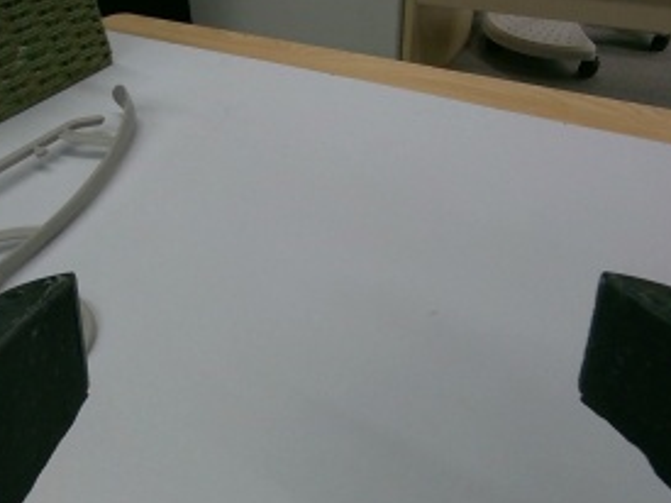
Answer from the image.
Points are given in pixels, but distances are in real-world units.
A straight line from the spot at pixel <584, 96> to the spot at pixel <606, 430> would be 328 mm long.
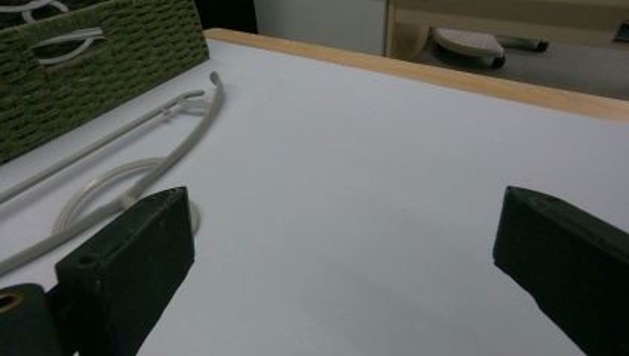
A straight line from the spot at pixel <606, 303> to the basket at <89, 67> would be 510 mm long.
